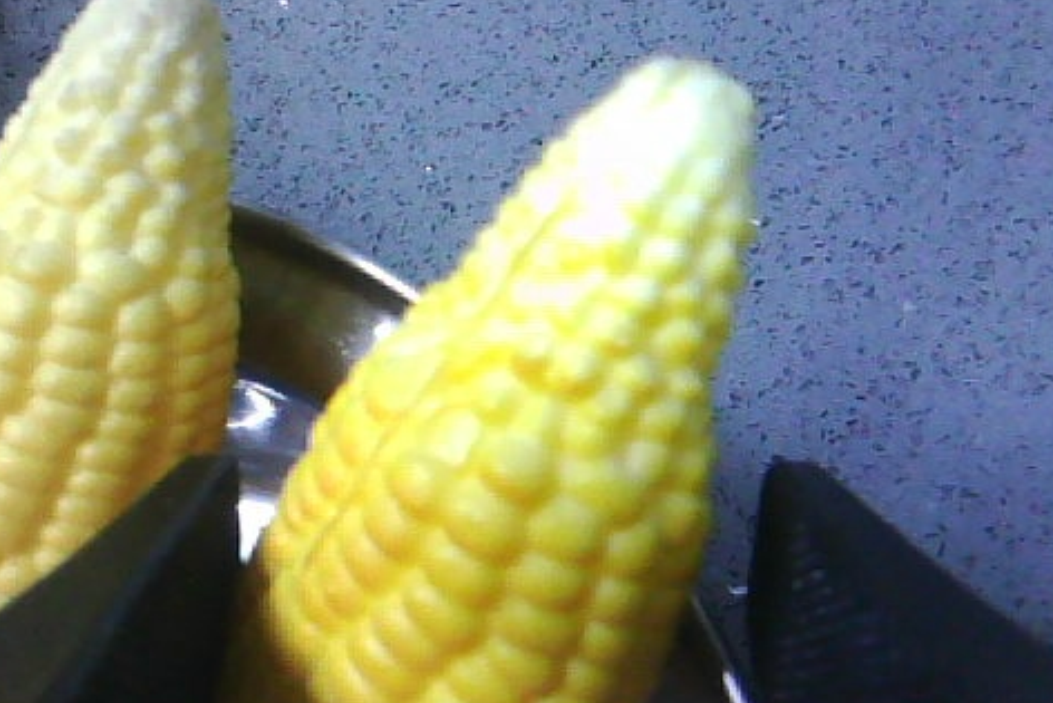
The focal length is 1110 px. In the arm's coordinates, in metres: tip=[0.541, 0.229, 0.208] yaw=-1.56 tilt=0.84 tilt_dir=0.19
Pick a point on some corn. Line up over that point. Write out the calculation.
Corn: at (56, 351)
Spot straight below the gripper: (508, 544)
Offset right in the picture ~ -0.052 m
Offset up in the picture ~ 0.021 m
Picture right, in the arm's axes = (cos(yaw), sin(yaw)) = (cos(-1.56), sin(-1.56)) = (0.011, -1.000)
Picture up, in the arm's axes = (-sin(yaw), cos(yaw)) = (1.000, 0.011)
Move = offset right * picture right + offset up * picture up = -0.052 * (0.011, -1.000) + 0.021 * (1.000, 0.011) = (0.020, 0.052) m
Target = tip + move = (0.541, 0.229) + (0.020, 0.052) = (0.561, 0.281) m
Length of the move = sqrt(0.020**2 + 0.052**2) = 0.056 m
Lined up already (within 0.02 m)? 0.056 >= 0.02, so no
